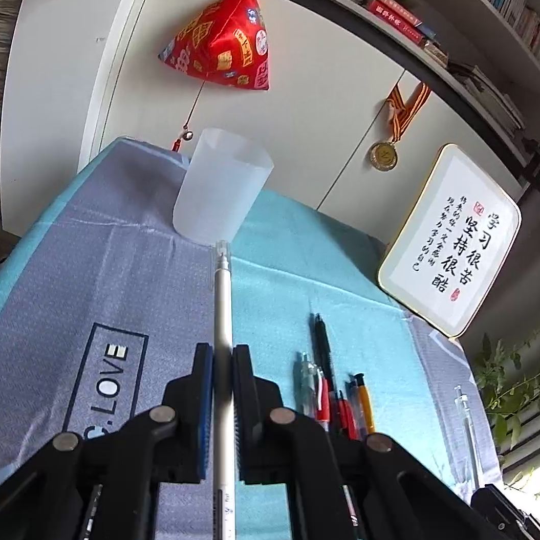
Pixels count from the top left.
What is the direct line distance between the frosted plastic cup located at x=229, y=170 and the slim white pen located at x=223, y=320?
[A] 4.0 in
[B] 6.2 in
[B]
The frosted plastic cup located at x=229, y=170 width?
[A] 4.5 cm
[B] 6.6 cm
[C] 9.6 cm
[B]
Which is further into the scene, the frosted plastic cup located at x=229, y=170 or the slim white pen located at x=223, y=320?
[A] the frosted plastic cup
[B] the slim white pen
[A]
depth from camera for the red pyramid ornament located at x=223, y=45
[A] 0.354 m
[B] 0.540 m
[A]
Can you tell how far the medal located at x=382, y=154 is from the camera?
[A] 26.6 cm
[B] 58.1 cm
[B]
